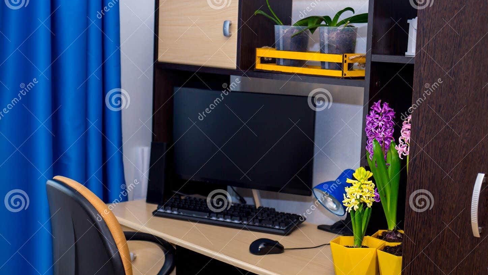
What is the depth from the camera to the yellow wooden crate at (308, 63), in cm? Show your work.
Edge pixels: (255, 59), (364, 66)
Real span across the view ≈ 37.3 cm
Apparent span = √((364 - 255)² + (66 - 59)²) = 109 px
Focal length ≈ 540 px
Distance = focal length × real span / apparent span = 540 × 37.3 / 109 = 184.8 cm
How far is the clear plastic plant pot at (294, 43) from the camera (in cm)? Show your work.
Edge pixels: (291, 25), (291, 66)
Real span across the view ≈ 14.7 cm
Apparent span = 66 - 25 = 41 px
Distance = focal length × real span / apparent span = 540 × 14.7 / 41 = 193.6 cm
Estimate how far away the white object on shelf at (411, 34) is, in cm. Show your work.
Edge pixels: (412, 18), (410, 56)
Real span across the view ≈ 11.5 cm
Apparent span = √((412 - 410)² + (56 - 18)²) = 38 px
Distance = focal length × real span / apparent span = 540 × 11.5 / 38 = 163.4 cm
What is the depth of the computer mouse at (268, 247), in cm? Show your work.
Edge pixels: (248, 250), (284, 247)
Real span across the view ≈ 11.5 cm
Apparent span = √((284 - 248)² + (250 - 247)²) = 36 px
Distance = focal length × real span / apparent span = 540 × 11.5 / 36 = 172.5 cm
